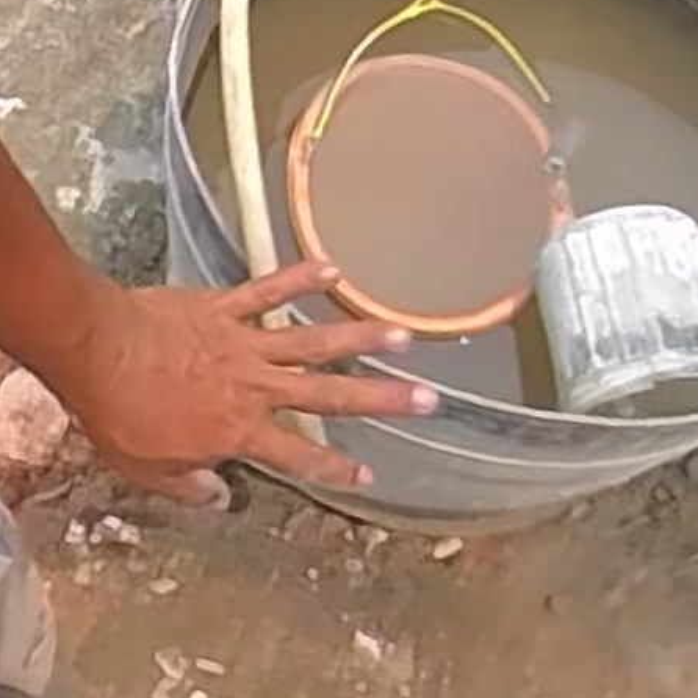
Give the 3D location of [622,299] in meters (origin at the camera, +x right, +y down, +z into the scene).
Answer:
(0.206, -0.040, 0.987)

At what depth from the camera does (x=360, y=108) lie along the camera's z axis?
1.245 m

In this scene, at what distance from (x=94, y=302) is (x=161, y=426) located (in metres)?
0.069

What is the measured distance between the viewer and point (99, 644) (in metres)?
1.226

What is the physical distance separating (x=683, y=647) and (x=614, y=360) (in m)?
0.425

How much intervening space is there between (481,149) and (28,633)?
2.350 feet

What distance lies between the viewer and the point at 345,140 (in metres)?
1.275

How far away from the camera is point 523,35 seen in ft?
4.178

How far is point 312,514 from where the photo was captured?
1260 millimetres

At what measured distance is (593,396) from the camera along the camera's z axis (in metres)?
0.968

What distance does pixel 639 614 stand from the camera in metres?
1.277

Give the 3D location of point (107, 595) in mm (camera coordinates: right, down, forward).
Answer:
(-238, 240, 1231)

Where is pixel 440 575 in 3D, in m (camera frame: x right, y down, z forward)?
(0.087, 0.221, 1.285)

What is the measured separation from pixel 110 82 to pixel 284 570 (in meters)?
0.561

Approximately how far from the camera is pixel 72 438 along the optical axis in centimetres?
123.4

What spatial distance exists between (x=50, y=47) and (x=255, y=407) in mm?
906

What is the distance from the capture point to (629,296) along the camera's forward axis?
987 millimetres
